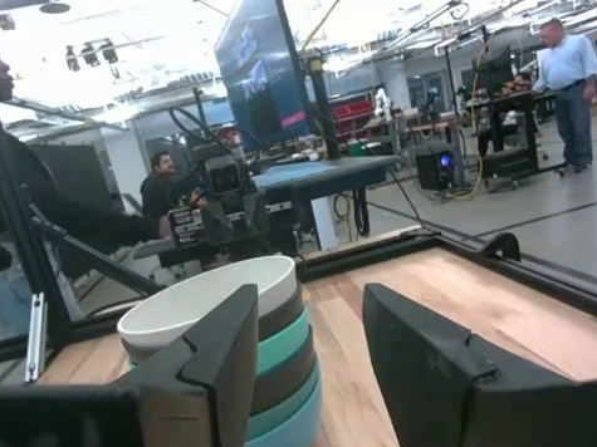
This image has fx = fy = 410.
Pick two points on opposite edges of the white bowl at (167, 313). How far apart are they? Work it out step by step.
Real size: about 14.0 cm
Edges: (119, 329), (294, 275)
Apparent size = sqrt((294 - 119)^2 + (329 - 275)^2) = 183 px
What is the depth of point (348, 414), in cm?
39.4
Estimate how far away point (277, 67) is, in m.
1.06
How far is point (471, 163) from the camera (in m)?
5.01
